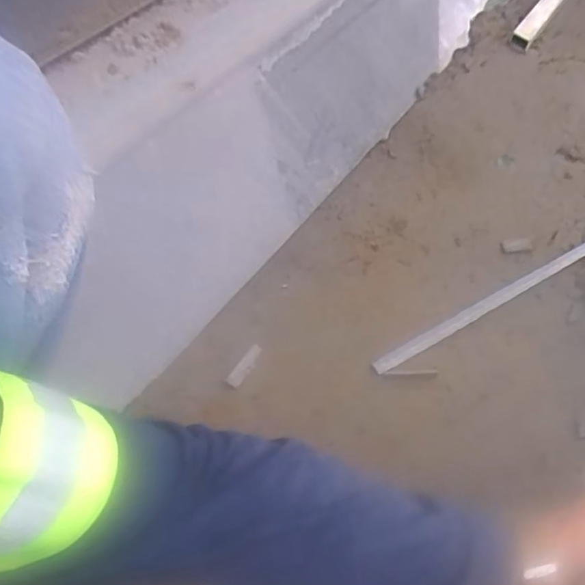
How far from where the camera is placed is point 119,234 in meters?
0.651

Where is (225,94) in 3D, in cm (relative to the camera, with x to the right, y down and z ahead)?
(-8.4, -26.1, 74.6)

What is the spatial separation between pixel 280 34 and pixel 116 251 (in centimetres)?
44.6

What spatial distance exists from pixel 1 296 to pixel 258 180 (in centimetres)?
55.5

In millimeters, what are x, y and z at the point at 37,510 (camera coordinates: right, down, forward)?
(-102, 90, 213)

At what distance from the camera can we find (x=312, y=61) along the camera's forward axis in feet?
2.834

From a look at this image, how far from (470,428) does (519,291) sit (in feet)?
0.771

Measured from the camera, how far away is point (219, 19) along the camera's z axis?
2.658 feet

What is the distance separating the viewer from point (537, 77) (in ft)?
3.436

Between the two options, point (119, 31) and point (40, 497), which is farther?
point (119, 31)

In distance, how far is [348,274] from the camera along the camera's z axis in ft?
2.486

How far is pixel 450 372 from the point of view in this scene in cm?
64.2

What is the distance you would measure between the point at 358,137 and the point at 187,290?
1.334 ft

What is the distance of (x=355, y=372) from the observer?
0.649 m

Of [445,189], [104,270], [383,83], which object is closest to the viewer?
[104,270]

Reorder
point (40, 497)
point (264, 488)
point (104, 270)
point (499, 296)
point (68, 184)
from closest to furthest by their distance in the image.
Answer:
1. point (40, 497)
2. point (68, 184)
3. point (264, 488)
4. point (104, 270)
5. point (499, 296)

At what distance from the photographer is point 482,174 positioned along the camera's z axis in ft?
2.895

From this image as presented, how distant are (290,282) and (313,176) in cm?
17.9

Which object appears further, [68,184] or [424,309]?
[424,309]

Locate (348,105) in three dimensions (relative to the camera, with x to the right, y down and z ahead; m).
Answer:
(0.101, -0.305, 0.893)

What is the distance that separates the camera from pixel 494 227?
801mm

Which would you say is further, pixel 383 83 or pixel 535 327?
pixel 383 83

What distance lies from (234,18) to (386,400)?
1.972ft
